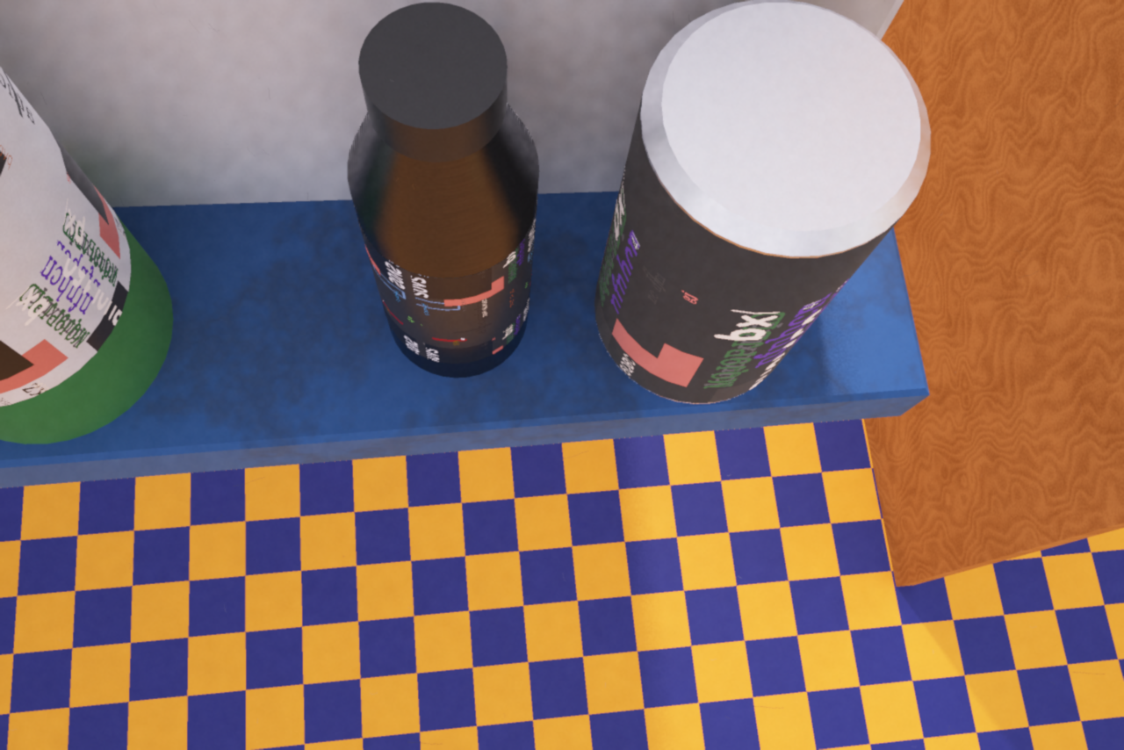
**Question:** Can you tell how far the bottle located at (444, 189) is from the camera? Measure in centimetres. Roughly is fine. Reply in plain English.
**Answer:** The camera is 22cm from the bottle located at (444, 189).

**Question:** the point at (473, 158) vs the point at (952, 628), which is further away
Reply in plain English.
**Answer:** The point at (952, 628) is more distant.

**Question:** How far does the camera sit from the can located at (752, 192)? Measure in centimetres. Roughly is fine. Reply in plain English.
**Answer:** The camera is 22cm from the can located at (752, 192).

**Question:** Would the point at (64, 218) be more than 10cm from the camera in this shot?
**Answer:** yes

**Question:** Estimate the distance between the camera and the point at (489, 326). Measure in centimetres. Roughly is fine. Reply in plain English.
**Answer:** 29cm or so.

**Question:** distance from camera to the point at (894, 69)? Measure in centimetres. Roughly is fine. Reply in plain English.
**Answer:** Depth: 23cm.

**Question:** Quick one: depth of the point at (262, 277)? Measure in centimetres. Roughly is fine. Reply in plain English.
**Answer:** About 33cm.

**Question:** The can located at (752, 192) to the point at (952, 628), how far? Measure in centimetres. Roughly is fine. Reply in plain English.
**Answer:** Roughly 98cm.

